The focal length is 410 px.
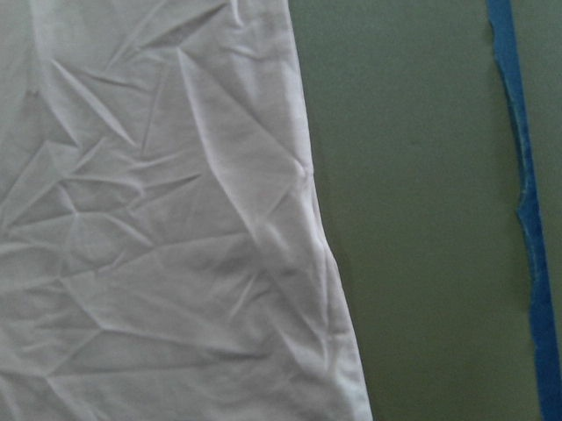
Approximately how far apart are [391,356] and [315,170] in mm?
84

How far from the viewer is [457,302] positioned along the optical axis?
16.8cm

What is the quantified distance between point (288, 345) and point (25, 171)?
13.6cm

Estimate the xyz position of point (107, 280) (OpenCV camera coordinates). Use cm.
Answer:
(-7.5, 3.0, 17.4)

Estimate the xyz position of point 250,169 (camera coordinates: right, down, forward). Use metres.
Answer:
(-0.013, -0.017, 0.173)

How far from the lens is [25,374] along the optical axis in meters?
0.173

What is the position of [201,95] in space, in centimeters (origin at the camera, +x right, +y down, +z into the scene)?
(-3.5, -4.9, 17.5)

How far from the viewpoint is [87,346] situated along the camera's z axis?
0.173 metres

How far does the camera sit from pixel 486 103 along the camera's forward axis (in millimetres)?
170

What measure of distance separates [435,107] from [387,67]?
0.087 ft

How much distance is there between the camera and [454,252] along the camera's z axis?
16.9cm

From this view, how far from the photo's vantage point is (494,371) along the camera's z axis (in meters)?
0.167

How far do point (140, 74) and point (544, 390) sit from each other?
21.6cm

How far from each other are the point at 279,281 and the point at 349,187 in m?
0.049

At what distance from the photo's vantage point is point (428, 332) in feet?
0.551

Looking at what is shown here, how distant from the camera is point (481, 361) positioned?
167mm

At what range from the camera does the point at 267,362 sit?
0.169 metres

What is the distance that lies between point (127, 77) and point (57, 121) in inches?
1.43
